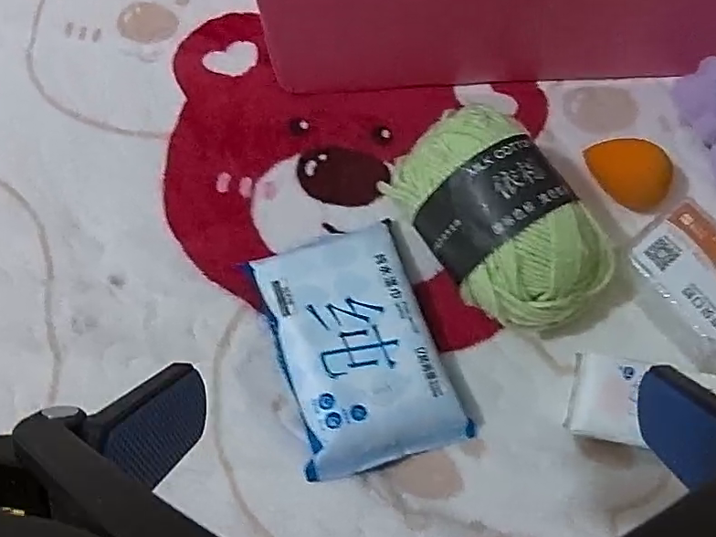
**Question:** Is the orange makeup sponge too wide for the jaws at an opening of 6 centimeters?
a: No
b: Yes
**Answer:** a

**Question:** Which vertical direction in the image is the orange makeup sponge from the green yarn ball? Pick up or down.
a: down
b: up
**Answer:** b

